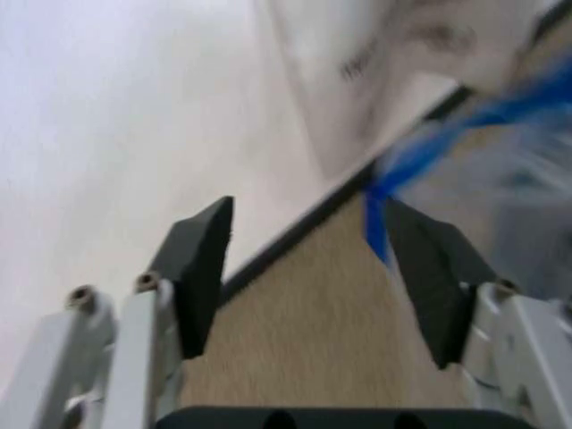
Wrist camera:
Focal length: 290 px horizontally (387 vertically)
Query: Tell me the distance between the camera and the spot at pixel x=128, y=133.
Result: Close to 312 mm.
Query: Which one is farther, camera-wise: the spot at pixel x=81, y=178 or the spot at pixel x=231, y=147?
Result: The spot at pixel x=231, y=147 lies farther out.
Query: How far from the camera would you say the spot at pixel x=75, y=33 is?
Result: Approximately 242 mm.
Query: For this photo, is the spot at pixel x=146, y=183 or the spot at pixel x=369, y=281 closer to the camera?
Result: Should be the spot at pixel x=146, y=183.
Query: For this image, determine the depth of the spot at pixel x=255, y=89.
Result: It's about 355 mm away.
